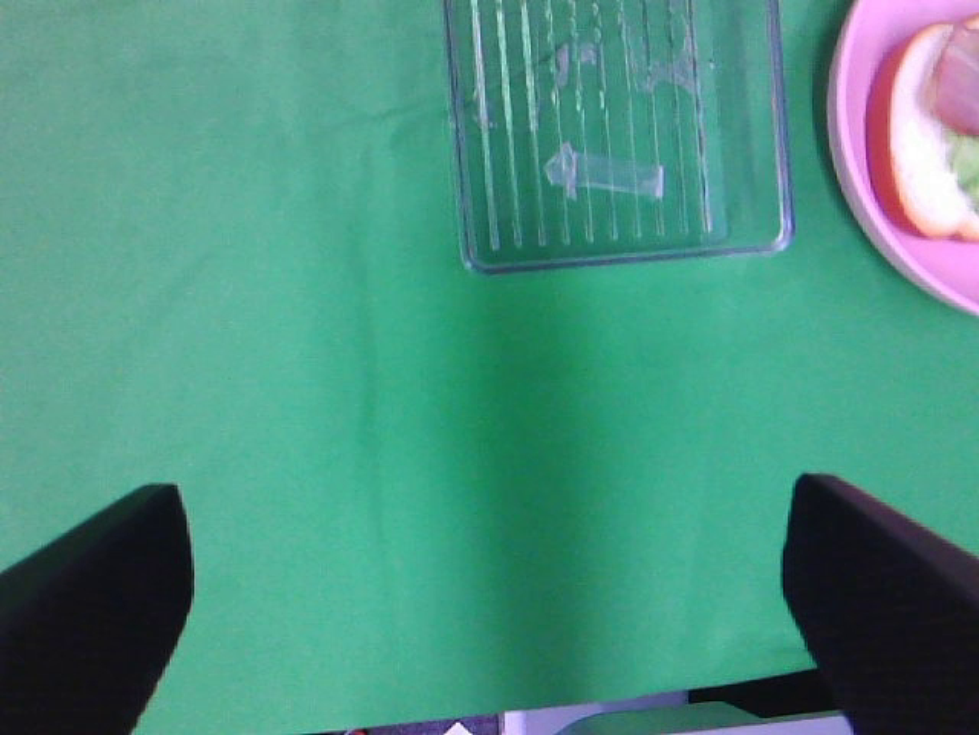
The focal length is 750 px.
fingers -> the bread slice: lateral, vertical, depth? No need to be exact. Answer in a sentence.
The three-part move needed to put the fingertips on the bread slice is 193mm to the right, 15mm up and 234mm forward.
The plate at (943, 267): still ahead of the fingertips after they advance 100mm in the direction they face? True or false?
True.
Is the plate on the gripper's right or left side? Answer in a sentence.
Relative to my fingers, the plate is on my right.
